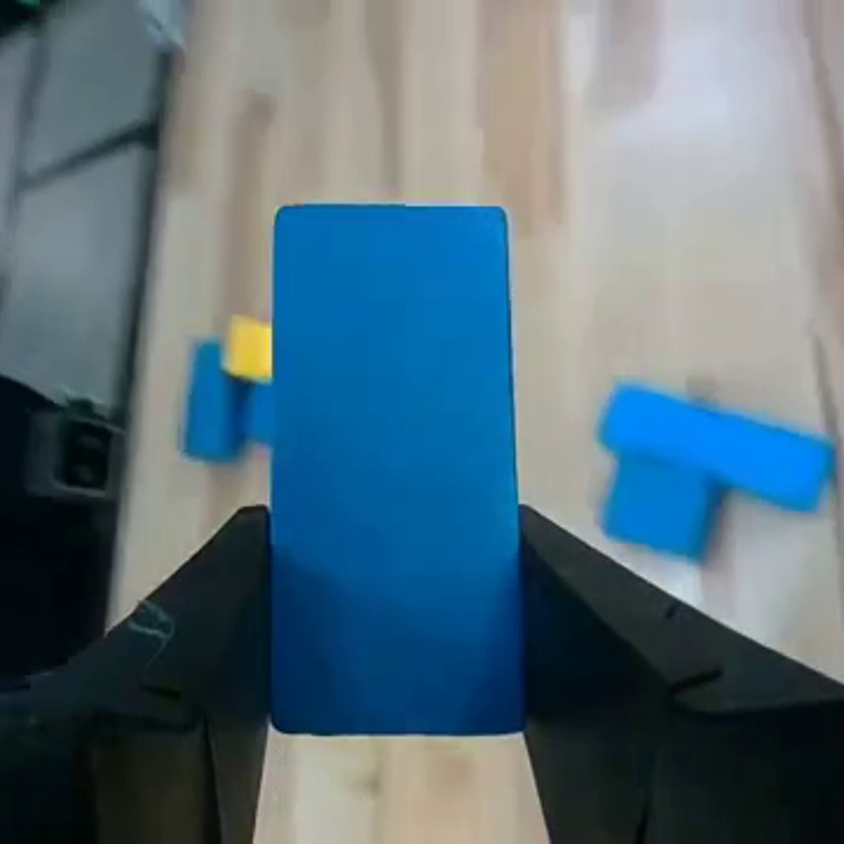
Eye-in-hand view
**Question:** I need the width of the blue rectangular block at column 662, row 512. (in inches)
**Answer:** 1.4in

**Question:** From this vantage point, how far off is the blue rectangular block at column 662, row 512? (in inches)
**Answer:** 10.2in

